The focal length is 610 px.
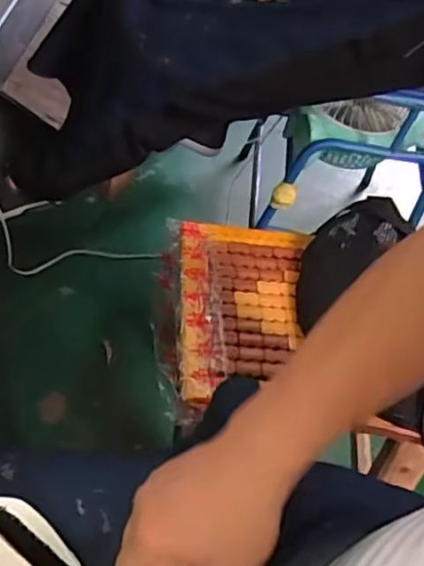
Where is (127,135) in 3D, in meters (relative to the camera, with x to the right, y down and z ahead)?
(-0.142, -0.243, 0.983)

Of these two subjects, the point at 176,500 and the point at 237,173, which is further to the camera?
the point at 237,173

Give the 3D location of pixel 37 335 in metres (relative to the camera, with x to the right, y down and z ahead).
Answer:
(-0.321, 0.096, 1.075)

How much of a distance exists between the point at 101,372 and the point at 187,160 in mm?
518

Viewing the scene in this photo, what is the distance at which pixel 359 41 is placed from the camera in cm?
83.0

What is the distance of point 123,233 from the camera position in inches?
49.59

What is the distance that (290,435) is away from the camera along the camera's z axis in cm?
37.6

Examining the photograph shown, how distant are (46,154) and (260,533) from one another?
933mm

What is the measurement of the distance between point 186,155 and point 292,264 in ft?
2.175

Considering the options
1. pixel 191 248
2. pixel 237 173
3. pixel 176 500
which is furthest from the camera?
pixel 237 173

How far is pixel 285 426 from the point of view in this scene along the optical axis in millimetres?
379

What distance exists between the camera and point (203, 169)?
134.5 centimetres

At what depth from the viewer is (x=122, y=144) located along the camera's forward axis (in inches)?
39.53

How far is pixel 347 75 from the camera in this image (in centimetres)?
88.0

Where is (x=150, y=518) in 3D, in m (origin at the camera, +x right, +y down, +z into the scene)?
(-0.039, 0.142, 0.366)

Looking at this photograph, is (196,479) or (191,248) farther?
(191,248)

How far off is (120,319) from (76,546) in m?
0.736

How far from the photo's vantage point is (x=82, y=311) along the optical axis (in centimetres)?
112.7

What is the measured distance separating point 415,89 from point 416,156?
12.6 centimetres

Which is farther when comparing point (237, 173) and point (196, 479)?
point (237, 173)

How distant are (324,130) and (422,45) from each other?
0.723ft

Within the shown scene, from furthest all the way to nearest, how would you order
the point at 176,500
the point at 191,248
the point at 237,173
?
the point at 237,173, the point at 191,248, the point at 176,500

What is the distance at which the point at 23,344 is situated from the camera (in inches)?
41.60
